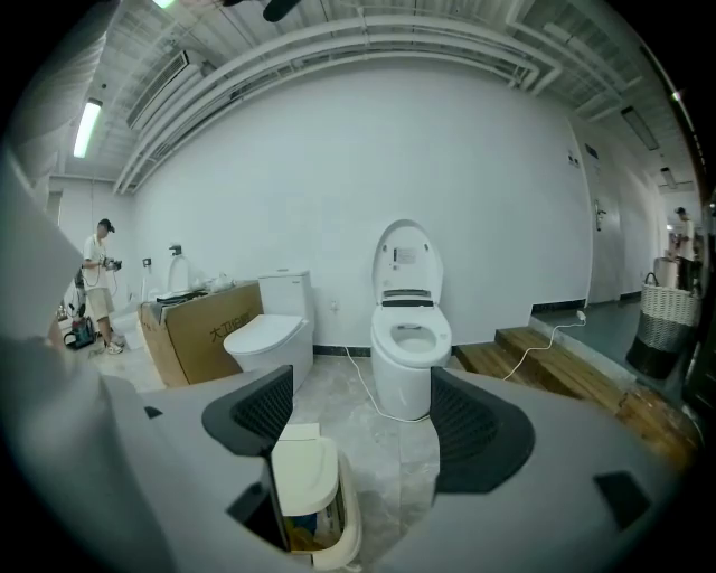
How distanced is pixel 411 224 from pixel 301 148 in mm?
1010

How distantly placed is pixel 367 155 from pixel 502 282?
52.44 inches

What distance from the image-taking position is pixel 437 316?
33.36 inches

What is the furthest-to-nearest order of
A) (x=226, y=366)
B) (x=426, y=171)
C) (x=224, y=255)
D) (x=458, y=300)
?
(x=224, y=255) > (x=458, y=300) > (x=426, y=171) > (x=226, y=366)

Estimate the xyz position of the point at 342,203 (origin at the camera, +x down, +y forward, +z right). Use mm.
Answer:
(-568, 1082, -116)

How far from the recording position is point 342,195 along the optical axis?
1072 millimetres

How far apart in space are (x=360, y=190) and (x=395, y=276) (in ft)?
2.047

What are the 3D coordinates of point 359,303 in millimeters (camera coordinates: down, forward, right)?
(125, 1202, -1)

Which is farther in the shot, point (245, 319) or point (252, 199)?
point (252, 199)

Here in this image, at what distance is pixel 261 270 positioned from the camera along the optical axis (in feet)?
4.136

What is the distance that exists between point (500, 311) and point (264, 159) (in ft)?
7.318

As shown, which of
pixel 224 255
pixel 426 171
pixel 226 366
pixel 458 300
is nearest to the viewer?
pixel 226 366

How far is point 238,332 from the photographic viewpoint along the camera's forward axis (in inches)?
32.23

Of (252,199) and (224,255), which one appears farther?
(224,255)

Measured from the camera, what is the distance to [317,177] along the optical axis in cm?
106.8

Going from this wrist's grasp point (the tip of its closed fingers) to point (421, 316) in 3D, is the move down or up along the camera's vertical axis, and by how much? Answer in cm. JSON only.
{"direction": "down", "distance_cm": 10.9}

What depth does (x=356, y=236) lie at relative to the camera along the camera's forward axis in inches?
43.89

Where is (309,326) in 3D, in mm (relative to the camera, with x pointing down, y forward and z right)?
(266, 1088, -337)

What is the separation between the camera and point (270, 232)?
3.907ft

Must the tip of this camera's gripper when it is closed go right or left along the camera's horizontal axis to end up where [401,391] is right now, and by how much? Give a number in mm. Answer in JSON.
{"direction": "right", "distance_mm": 174}

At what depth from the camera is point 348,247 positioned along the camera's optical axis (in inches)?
44.72

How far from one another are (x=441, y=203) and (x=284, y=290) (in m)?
1.180

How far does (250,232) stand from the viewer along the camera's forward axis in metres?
1.213

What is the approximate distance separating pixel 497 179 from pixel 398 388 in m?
1.470

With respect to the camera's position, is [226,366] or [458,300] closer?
[226,366]

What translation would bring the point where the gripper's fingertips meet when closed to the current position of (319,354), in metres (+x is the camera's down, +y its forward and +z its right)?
(0.506, 1.212, -0.326)

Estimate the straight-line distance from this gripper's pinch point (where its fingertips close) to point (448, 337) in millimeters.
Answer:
688
